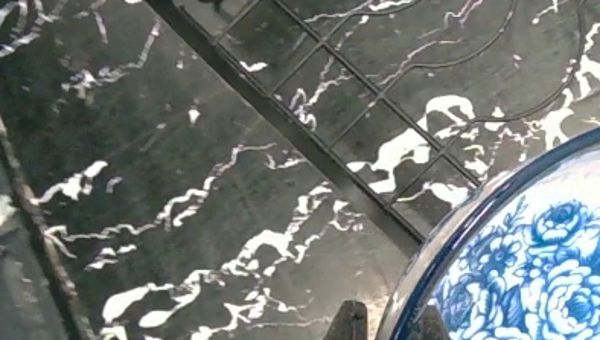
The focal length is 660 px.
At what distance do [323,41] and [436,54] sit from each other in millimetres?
53

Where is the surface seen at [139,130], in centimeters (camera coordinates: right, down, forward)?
(-7.6, -1.8, 34.6)

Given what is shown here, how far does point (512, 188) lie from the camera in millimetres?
113

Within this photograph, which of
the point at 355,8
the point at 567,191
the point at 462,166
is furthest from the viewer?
the point at 355,8

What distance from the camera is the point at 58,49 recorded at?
14.44 inches

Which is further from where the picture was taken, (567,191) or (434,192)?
(434,192)

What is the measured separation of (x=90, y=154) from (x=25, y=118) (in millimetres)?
43

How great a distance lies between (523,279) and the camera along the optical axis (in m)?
0.16

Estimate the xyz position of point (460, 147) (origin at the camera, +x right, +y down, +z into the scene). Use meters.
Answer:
(0.071, -0.010, 0.287)

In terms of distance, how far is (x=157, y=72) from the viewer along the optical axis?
0.34 meters

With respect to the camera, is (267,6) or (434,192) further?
(267,6)

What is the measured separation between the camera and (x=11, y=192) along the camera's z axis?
0.37 meters

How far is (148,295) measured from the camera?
13.15 inches

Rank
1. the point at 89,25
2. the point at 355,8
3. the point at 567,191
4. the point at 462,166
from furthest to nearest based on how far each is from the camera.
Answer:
the point at 89,25, the point at 355,8, the point at 462,166, the point at 567,191

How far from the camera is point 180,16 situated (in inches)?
13.54

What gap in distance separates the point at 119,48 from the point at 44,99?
0.05 m

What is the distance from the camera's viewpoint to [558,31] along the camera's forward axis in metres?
0.28

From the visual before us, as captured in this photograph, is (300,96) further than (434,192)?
Yes

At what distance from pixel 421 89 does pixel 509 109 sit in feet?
0.13

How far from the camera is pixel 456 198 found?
0.936 ft

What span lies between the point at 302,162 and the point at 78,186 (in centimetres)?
11.8

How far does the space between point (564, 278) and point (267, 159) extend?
184 mm

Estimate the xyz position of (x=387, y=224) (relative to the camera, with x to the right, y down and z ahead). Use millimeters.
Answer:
(40, 25, 295)
